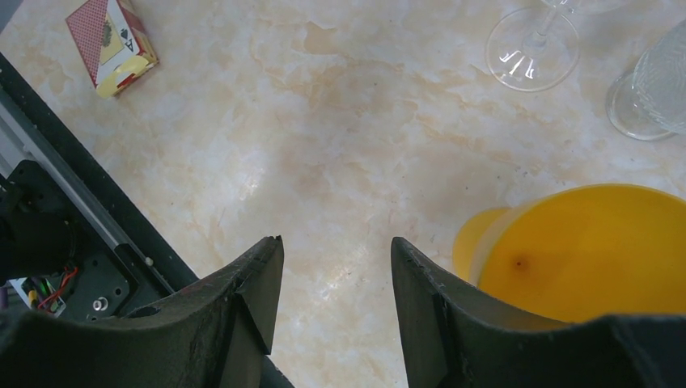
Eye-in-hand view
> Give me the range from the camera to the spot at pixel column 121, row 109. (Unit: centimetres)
36.3 centimetres
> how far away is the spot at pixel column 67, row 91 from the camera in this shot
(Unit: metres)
0.381 metres
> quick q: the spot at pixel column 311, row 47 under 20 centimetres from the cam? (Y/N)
N
